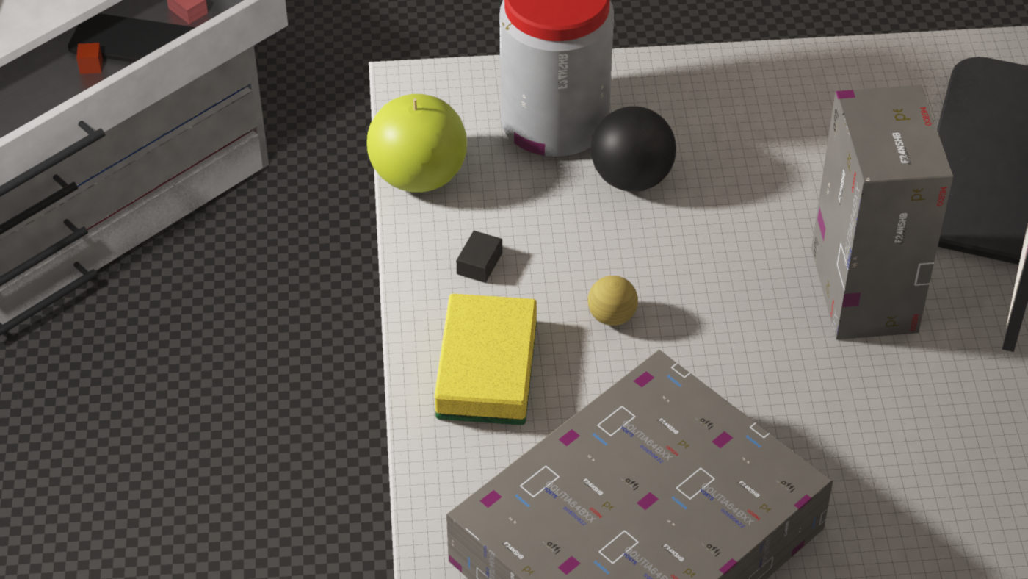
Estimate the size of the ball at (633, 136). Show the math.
Physical span ≈ 6.6 cm
Edge pixels: (633, 106), (633, 191)
Apparent span = 191 - 106 = 85 px
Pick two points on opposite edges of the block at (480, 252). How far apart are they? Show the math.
Physical span ≈ 3.7 cm
Edge pixels: (467, 277), (490, 235)
Apparent span = √((490 - 467)² + (277 - 235)²) = 48 px
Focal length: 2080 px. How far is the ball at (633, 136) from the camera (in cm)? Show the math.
Distance from the camera = focal length × physical span / apparent span = 2080 × 6.6 / 85 = 161.5 cm
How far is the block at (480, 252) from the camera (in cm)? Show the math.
Distance from the camera = focal length × physical span / apparent span = 2080 × 3.7 / 48 = 160.3 cm
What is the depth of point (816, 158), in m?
1.665
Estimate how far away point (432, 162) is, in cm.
159.4
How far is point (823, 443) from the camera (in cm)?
147.5
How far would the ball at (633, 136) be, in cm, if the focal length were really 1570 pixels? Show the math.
Distance from the camera = focal length × physical span / apparent span = 1570 × 6.6 / 85 = 121.9 cm
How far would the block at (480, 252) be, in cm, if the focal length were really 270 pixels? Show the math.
Distance from the camera = focal length × physical span / apparent span = 270 × 3.7 / 48 = 20.8 cm
